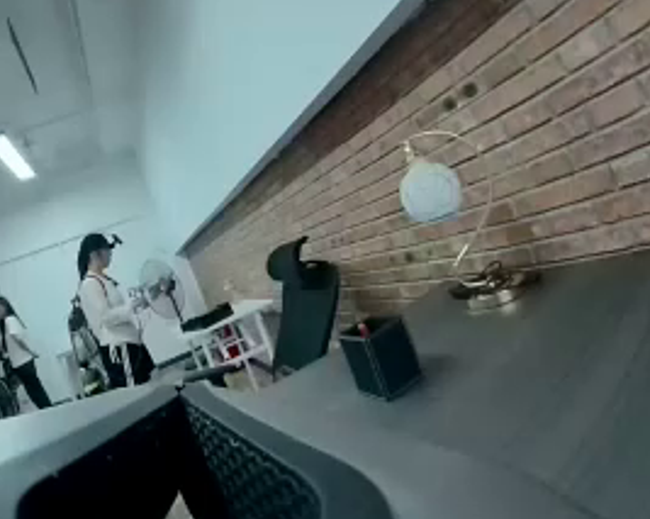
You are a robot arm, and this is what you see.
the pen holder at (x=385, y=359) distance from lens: 24.7 inches
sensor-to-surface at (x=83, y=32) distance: 77.9 inches
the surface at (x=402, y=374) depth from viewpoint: 25.2 inches
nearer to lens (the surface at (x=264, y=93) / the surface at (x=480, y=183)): the surface at (x=480, y=183)
